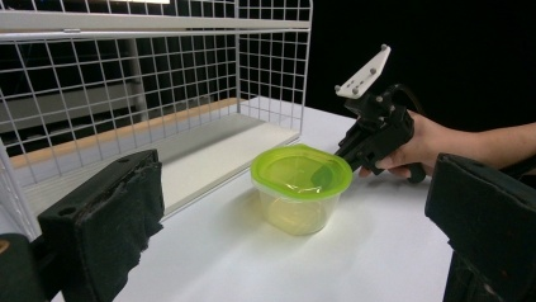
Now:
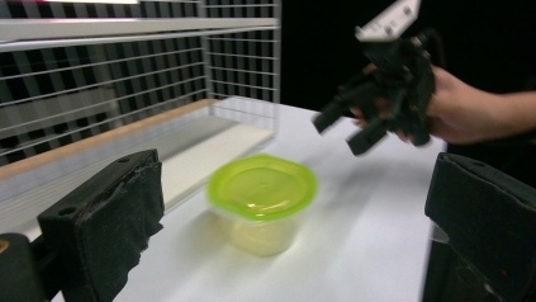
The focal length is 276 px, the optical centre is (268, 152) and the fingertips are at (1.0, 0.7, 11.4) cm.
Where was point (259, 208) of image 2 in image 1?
[299, 189]
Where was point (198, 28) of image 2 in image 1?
[232, 27]
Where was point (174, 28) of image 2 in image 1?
[209, 26]
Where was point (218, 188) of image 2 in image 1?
[261, 170]
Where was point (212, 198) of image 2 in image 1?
[256, 178]
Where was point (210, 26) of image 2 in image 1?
[244, 25]
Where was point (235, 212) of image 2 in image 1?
[277, 190]
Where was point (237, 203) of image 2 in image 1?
[279, 183]
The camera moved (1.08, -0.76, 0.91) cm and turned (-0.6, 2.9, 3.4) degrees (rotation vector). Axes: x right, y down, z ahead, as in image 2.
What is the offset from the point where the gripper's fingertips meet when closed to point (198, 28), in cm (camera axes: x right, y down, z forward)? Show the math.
In image 1: (232, 27)
Lens distortion: small
With the camera's turn undone = (232, 27) rotated by (0.6, -2.9, -3.4) degrees = (210, 25)
Shift in x = 210 − 198 = 12 px
Pixels from centre = 210 − 268 = -58 px
Depth = (focal length × move right − pixels from centre × move ahead) ÷ shift = (276 × 1.08 − (-58) × 0.91) ÷ 12 = (298.08 − (-52.78)) ÷ 12 = 350.86 ÷ 12 = 29.2 cm
Right of the camera = (x − centre x) × depth ÷ focal length = (198 − 268) × 29.2 ÷ 276 = -7.4 cm
Down from the camera = (y − centre y) × depth ÷ focal length = (28 − 152) × 29.2 ÷ 276 = -13.1 cm
Offset = (right, down, depth) − fingertips = (-7.4, -13.1, 29.2) − (1.0, 0.7, 11.4) = (-8.4, -13.8, 17.8) cm
Between the fingers? no
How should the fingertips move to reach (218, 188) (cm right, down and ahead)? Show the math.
In image 1: (261, 170)
Lens distortion: too large to triangulate
Depth ≈ 25.9 cm
Right of the camera = (x − centre x) × depth ÷ focal length = (218 − 268) × 25.9 ÷ 276 = -4.7 cm
Down from the camera = (y − centre y) × depth ÷ focal length = (188 − 152) × 25.9 ÷ 276 = 3.4 cm
Offset = (right, down, depth) − fingertips = (-4.7, 3.4, 25.9) − (1.0, 0.7, 11.4) = (-5.7, 2.7, 14.5) cm
Between the fingers? no
